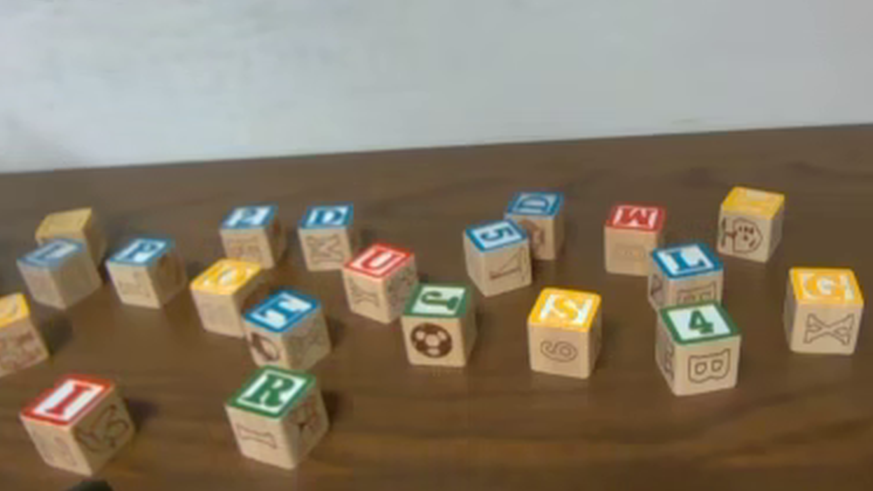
Which direction, as seen by the camera, would carry the block at 78,422 toward the cube at 277,410 rather than away from it: left or right?
=> Right
Pulling a string tight with the block at 78,422 as the anchor and the cube at 277,410 as the far end, which way does it stretch in the image, left or right?
=> Right
